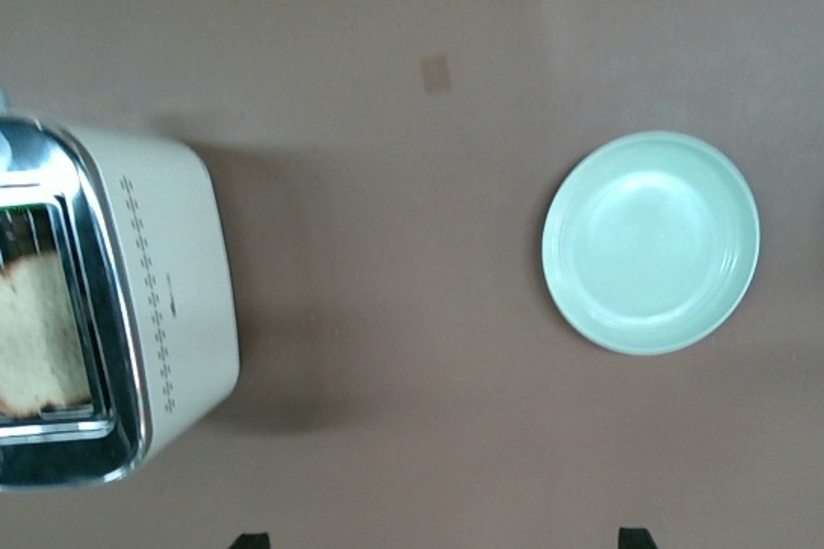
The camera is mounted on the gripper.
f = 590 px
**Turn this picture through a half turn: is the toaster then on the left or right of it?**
Right.

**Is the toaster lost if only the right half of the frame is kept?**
Yes.

